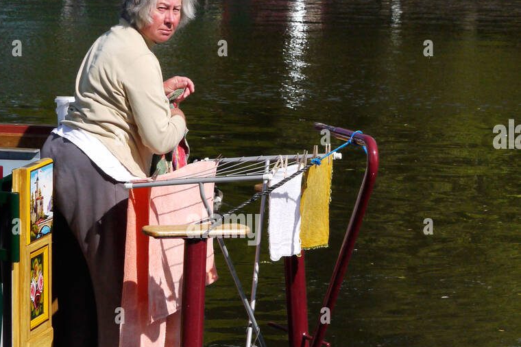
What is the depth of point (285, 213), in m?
9.289
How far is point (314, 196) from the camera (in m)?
9.586
